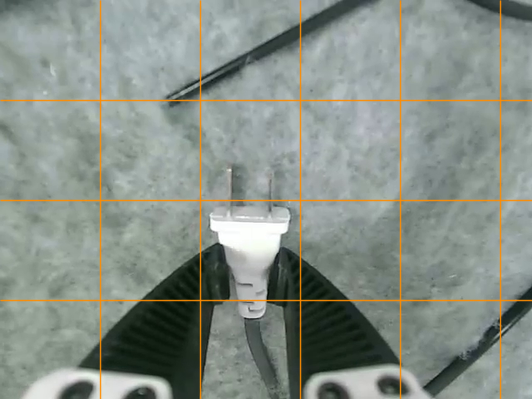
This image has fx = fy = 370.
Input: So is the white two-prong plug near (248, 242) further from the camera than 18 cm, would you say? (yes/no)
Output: No
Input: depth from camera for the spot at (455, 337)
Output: Roughly 16.1 cm from the viewpoint.
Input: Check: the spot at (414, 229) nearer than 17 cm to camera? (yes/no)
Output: Yes
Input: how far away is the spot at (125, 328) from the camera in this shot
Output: Approximately 8.8 cm.
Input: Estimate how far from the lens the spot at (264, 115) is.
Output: Somewhere near 11.4 cm.
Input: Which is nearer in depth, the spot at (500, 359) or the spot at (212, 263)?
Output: Looks like the spot at (212, 263).
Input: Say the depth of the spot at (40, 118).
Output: That's 10.8 cm.
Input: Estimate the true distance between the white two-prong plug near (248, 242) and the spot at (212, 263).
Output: My estimate is 1.3 cm.
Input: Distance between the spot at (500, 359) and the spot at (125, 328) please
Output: Straight line: 16.6 cm.
